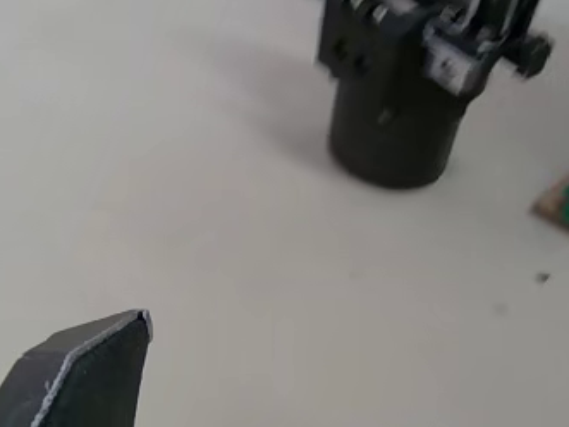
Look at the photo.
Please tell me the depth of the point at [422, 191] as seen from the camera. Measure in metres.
Close to 0.266 m.
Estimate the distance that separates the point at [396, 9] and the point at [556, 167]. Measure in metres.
I'd say 0.119 m.
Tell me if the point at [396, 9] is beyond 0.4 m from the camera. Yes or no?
no
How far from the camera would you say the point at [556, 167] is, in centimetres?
Roughly 28.5 cm.
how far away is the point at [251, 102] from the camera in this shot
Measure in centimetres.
Close to 29.9 cm.
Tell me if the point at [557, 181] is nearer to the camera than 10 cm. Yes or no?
no
